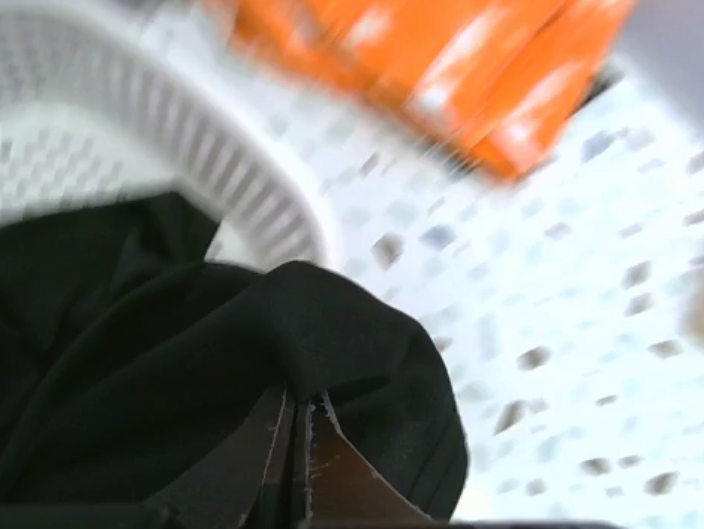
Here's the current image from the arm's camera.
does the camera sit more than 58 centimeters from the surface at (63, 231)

nope

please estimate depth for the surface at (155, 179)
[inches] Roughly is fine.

14 inches

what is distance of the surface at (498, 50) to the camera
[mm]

388 millimeters

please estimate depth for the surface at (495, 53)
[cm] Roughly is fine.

39 centimeters

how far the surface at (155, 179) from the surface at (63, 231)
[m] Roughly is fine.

0.06 meters

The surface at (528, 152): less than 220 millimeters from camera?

nope

